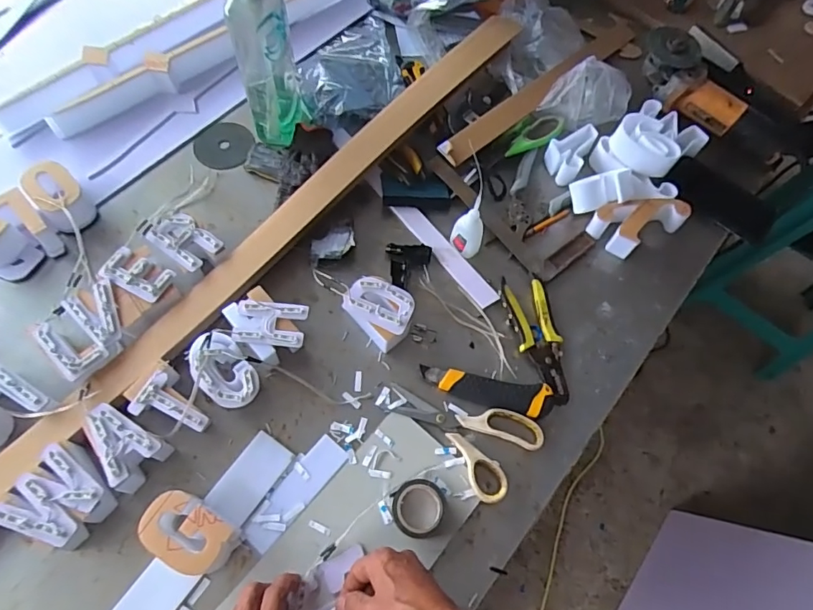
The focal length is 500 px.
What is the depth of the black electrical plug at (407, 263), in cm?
68.5
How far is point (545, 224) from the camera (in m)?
0.725
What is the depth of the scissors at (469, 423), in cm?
58.6
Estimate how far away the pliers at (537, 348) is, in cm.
63.6
